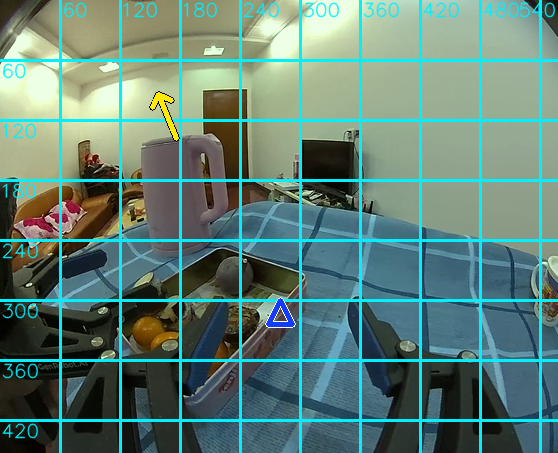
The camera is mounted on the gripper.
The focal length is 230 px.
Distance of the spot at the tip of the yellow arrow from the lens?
Estimated at 329.1 cm.
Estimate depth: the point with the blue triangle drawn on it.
It's about 21.6 cm away.
